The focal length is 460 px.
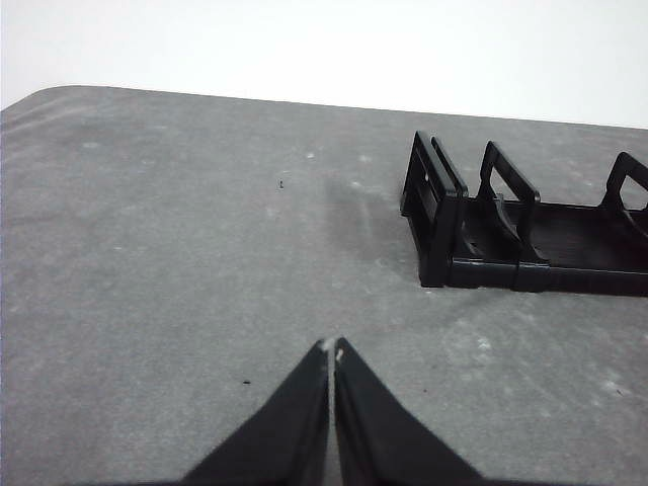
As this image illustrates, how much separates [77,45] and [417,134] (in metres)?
0.546

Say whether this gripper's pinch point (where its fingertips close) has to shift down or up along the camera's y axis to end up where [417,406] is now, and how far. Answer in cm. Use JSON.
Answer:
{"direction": "down", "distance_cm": 6.0}

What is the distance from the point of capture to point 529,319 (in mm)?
322

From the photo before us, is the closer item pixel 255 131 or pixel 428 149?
pixel 428 149

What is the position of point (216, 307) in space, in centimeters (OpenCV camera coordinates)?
(-7.7, 4.2, 30.5)

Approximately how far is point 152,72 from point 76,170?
0.297 meters

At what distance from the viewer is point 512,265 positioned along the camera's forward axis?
341 mm

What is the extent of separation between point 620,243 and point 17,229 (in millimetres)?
504

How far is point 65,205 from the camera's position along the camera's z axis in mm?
399

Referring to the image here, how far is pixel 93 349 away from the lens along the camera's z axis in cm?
26.7

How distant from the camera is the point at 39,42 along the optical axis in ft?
2.174

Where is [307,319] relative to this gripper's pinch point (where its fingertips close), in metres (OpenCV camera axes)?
(-0.017, 0.020, 0.180)

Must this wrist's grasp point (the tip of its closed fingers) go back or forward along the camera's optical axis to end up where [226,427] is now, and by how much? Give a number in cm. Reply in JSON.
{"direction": "forward", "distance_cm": 10.9}

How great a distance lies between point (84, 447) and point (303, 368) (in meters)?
0.171

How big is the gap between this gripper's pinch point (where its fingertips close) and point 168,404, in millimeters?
155

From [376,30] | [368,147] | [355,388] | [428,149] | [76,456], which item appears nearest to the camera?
[355,388]

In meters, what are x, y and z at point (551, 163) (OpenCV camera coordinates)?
(0.276, -0.101, 0.580)

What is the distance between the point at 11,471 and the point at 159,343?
3.63 inches

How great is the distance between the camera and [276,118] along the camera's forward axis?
2.083 feet

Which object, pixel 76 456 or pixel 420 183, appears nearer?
pixel 76 456

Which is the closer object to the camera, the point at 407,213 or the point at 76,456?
the point at 76,456

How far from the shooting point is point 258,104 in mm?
682

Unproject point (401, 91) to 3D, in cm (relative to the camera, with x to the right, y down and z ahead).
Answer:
(10.7, -23.3, 70.6)

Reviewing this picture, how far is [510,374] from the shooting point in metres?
0.278

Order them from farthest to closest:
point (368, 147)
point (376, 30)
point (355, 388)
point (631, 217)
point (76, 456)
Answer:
point (376, 30)
point (368, 147)
point (631, 217)
point (76, 456)
point (355, 388)

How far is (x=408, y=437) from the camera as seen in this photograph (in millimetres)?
76

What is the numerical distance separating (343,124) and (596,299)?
1.324 ft
